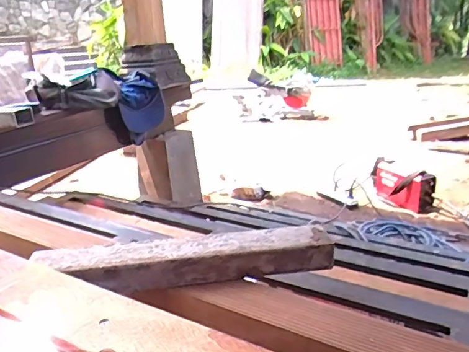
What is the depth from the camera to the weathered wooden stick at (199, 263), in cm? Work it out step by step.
Opposite edges: (28, 259), (326, 232)
Physical size parallel to the image plane ~ 37.5 cm
Apparent size = sqrt((326 - 28)**2 + (259 - 232)**2) = 299 px
Focal length ~ 440 px
Depth = focal length * physical size / apparent size = 440 * 37.5 / 299 = 55.2 cm
